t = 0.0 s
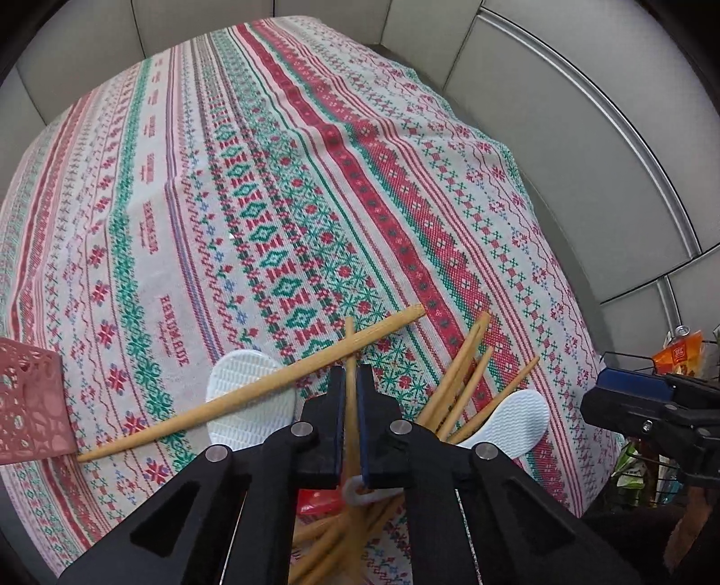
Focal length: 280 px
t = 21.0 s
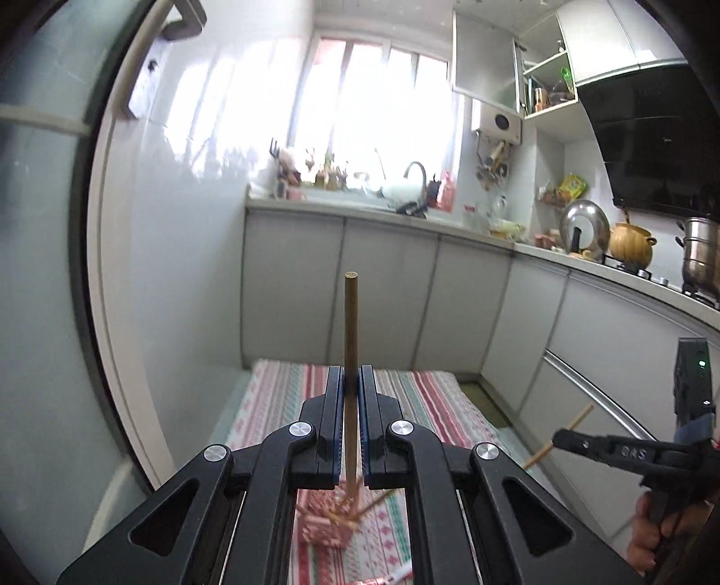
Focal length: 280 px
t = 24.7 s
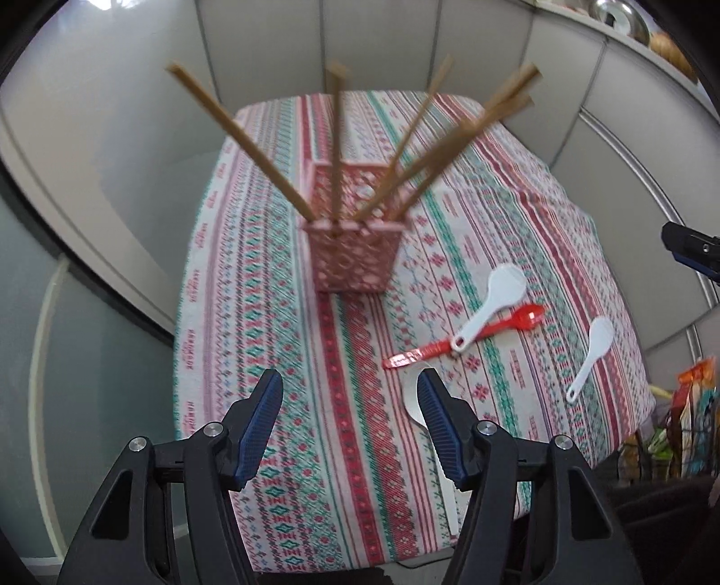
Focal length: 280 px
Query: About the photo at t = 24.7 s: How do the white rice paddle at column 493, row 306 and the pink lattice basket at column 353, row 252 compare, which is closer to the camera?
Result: the pink lattice basket
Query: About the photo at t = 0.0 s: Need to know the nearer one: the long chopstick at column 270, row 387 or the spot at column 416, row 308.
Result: the long chopstick at column 270, row 387
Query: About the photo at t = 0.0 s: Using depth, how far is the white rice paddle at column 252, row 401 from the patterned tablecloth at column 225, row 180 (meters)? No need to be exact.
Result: approximately 0.14m
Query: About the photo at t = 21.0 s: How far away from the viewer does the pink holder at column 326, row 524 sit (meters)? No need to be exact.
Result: approximately 0.25m
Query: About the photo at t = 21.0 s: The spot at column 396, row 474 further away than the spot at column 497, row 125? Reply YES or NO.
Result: NO
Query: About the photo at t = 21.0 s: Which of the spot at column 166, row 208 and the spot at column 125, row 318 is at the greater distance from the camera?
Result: the spot at column 166, row 208
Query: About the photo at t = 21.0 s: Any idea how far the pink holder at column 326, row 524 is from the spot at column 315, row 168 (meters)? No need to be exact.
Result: approximately 1.69m
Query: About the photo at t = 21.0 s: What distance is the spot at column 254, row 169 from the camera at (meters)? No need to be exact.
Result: approximately 1.01m
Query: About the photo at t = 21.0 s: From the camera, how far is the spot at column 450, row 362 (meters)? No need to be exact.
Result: approximately 1.32m
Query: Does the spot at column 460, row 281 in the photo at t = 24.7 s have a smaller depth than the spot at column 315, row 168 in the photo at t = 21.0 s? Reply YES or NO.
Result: YES
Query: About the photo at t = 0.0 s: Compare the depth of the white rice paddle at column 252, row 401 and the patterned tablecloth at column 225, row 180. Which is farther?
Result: the patterned tablecloth
